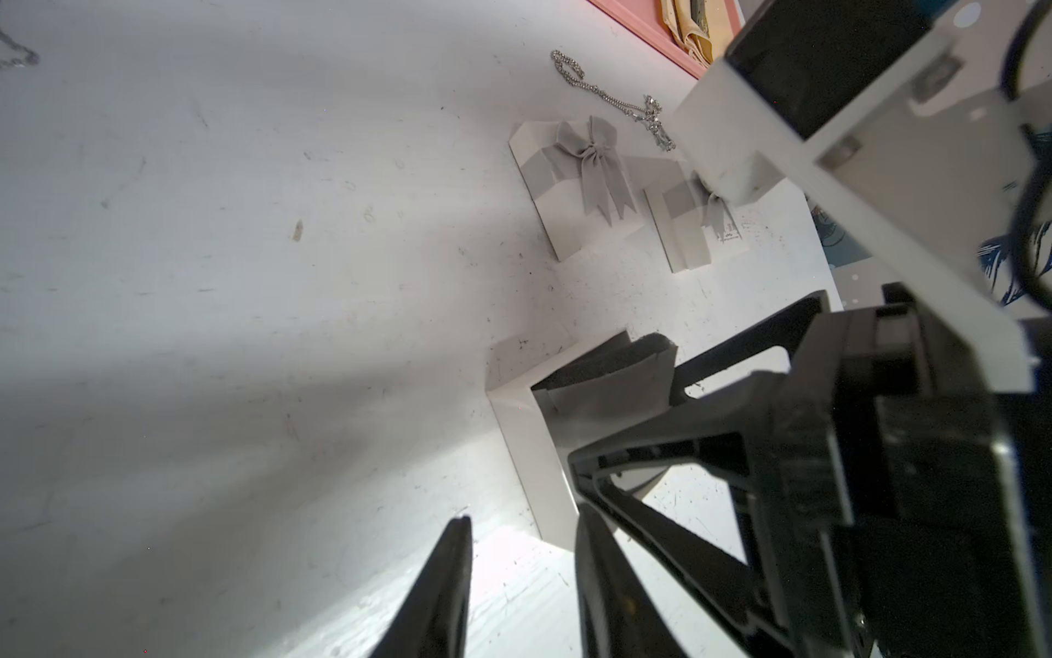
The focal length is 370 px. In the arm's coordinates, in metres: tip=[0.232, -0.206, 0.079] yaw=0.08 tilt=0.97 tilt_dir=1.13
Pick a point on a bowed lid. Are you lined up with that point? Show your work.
Bowed lid: pixel (569, 215)
Spot straight below the gripper: (424, 505)
Error right in the picture ≈ 0.063 m
Error up in the picture ≈ 0.136 m
Picture right, in the arm's axes = (cos(yaw), sin(yaw)) = (cos(0.08), sin(0.08)) = (0.997, 0.080)
Picture up, in the arm's axes = (-sin(yaw), cos(yaw)) = (-0.080, 0.997)
Move = error right · picture right + error up · picture up = 0.063 · (0.997, 0.080) + 0.136 · (-0.080, 0.997) = (0.052, 0.141) m
Target = tip + move = (0.232, -0.206) + (0.052, 0.141) = (0.284, -0.065) m
Distance to move = √(0.052² + 0.141²) = 0.150 m
Lined up (within 0.02 m)? 0.150 ≥ 0.02, so no
